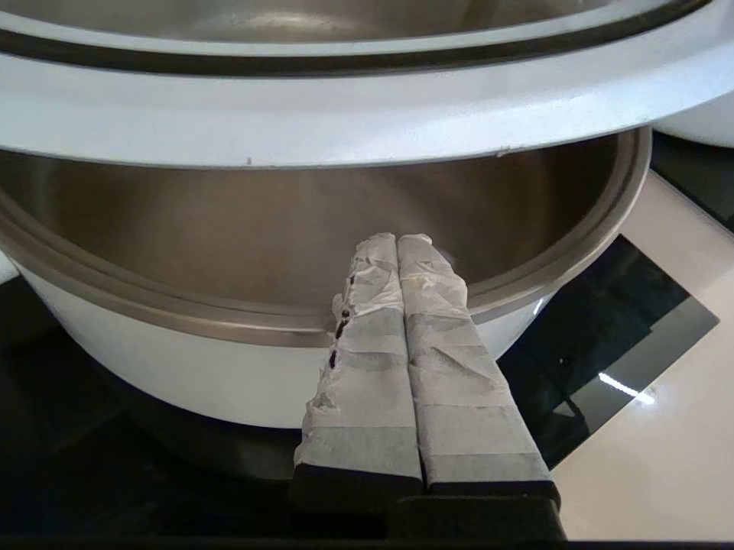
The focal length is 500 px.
[request] Checking: how far is the steel bowl located at [209, 230] from my camera right now (millimeters)? No need to be exact. Write numbers in words.
[reply] Two hundred eighty-two millimetres
[request] Which sits further from the lens, the spot at [593, 461] or the spot at [232, 313]?
[reply] The spot at [593, 461]
[request] Using depth, how far is the spot at [684, 182] from the steel bowl located at [209, 230] (millimeters)? No need to be exact. Write numbers in words.
[reply] Three hundred sixty-nine millimetres
[request] What's the depth to the spot at [663, 172] (millimeters)? No need to be exact. Write numbers in words.
[reply] Four hundred eight millimetres
[request] Camera-to-spot at [684, 182] range (millimeters)? No need to be exact. Write numbers in words.
[reply] Four hundred four millimetres
[request] Could you work out the distance between the spot at [593, 461] and the spot at [186, 502] (millimeters)? No need to be exact. Write numbers in words.
[reply] Two hundred seven millimetres
[request] distance from camera to the spot at [229, 284] (millimeters)? No need to be exact. Write numbers in words.
[reply] Two hundred seventy-one millimetres
[request] Give the depth of the spot at [655, 346] relative to the camera. Measure in millimeters. No need to be exact. Write numbers in words.
[reply] Three hundred fourteen millimetres
